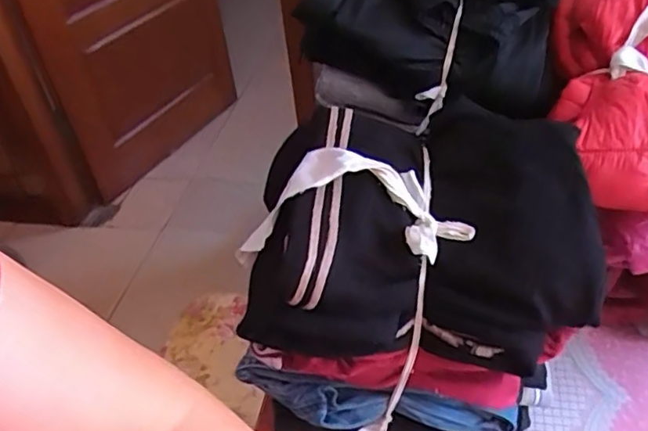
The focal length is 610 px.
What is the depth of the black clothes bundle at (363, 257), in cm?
49.8
